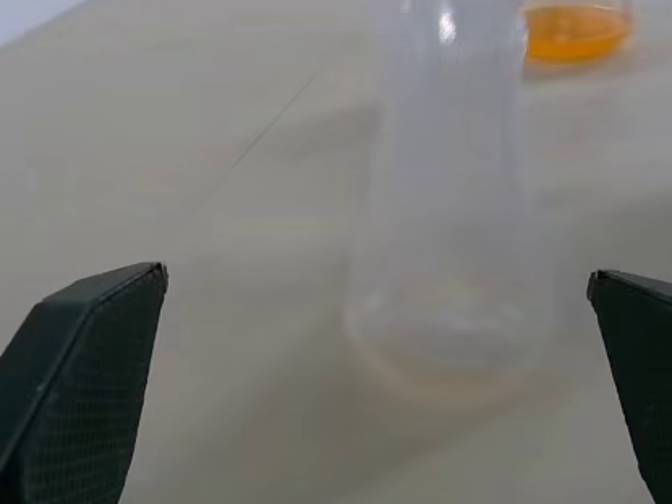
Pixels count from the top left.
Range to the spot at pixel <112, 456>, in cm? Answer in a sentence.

From the lens, the spot at pixel <112, 456> is about 7.8 cm away.

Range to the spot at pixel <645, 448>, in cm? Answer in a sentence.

From the lens, the spot at pixel <645, 448> is about 8.5 cm away.

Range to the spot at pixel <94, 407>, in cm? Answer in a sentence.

From the lens, the spot at pixel <94, 407> is about 7.2 cm away.

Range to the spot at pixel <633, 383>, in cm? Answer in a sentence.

From the lens, the spot at pixel <633, 383> is about 9.0 cm away.

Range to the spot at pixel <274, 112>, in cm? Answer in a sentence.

From the lens, the spot at pixel <274, 112> is about 44.6 cm away.

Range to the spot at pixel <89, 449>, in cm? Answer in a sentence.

From the lens, the spot at pixel <89, 449> is about 7.1 cm away.

